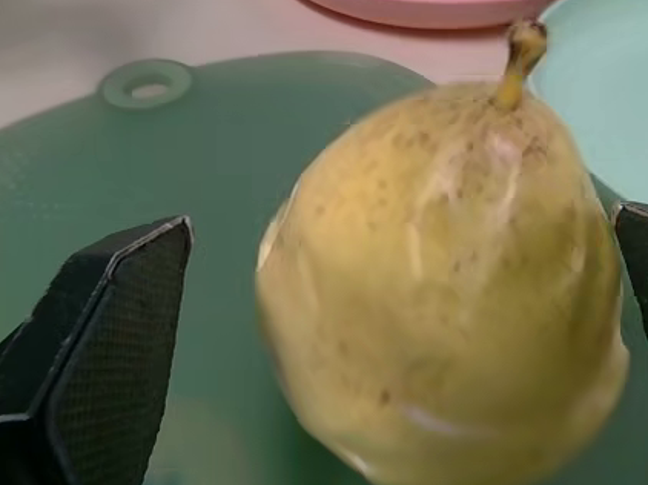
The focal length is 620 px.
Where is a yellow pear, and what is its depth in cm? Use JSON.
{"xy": [436, 278], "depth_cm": 9.0}
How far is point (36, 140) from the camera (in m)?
0.220
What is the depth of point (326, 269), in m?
0.099
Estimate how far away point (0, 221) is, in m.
0.191
